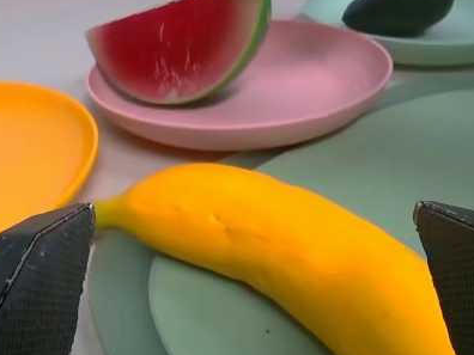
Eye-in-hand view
Prompt: Which way should a wrist camera swing, right or left, to re-center its view from the banana to the watermelon wedge?
1. right
2. left
Response: 2

Prompt: If the robot grabbed the banana when it meant to grab the watermelon wedge, did it err to the left or right?
1. left
2. right
Response: 2

Prompt: If a gradient fades the image to black at its bottom edge, which of the watermelon wedge or the banana would be dimmed more?
1. the banana
2. the watermelon wedge
Response: 1

Prompt: Scrolling through this picture from its lower end, which of the watermelon wedge or the banana do you come across first?
1. the watermelon wedge
2. the banana
Response: 2

